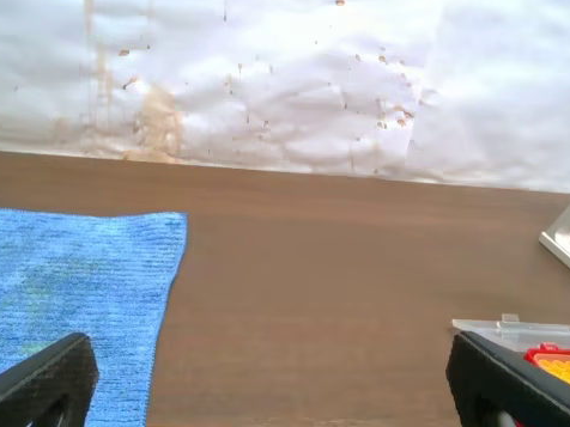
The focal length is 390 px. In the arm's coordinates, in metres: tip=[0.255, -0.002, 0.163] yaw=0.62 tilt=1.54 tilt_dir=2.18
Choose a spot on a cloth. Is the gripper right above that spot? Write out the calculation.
Cloth: pixel (8, 278)
Going straight down, the gripper lands: below the picture
Offset right in the picture ≈ -0.223 m
Offset up in the picture ≈ 0.195 m
Picture right, in the arm's axes = (cos(yaw), sin(yaw)) = (cos(0.62), sin(0.62)) = (0.814, 0.581)
Picture up, in the arm's axes = (-sin(yaw), cos(yaw)) = (-0.581, 0.814)
Move = offset right × picture right + offset up × picture up = -0.223 × (0.814, 0.581) + 0.195 × (-0.581, 0.814) = (-0.295, 0.029) m
New position = tip + move = (0.255, -0.002) + (-0.295, 0.029) = (-0.040, 0.027) m
Length of the move = √((-0.295)² + 0.029²) = 0.296 m
Lined up (within 0.02 m)? 0.296 ≥ 0.02, so no
